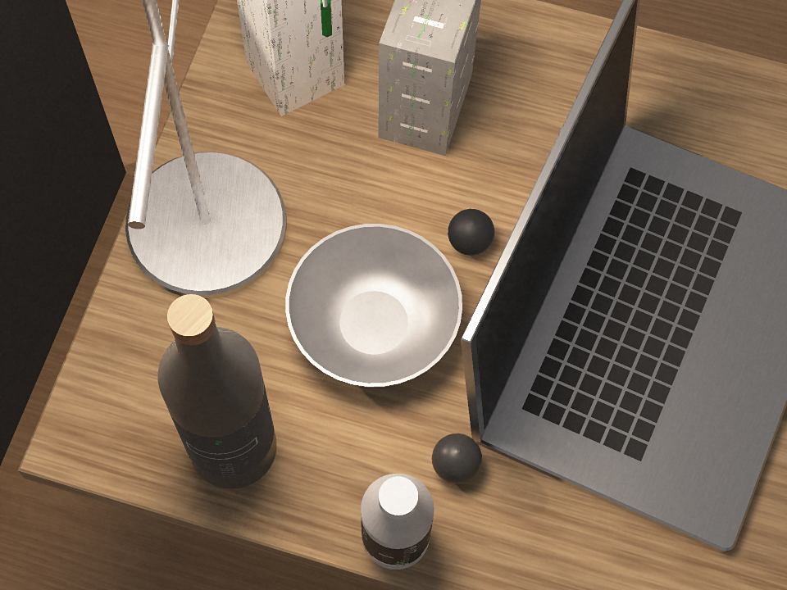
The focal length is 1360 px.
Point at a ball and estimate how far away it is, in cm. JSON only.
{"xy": [457, 458], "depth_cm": 113.1}
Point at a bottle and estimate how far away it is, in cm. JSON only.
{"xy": [396, 520], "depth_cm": 103.6}
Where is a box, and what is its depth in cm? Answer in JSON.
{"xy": [425, 70], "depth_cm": 116.6}
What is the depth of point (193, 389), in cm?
96.7
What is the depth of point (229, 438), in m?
1.034
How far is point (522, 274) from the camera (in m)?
1.070
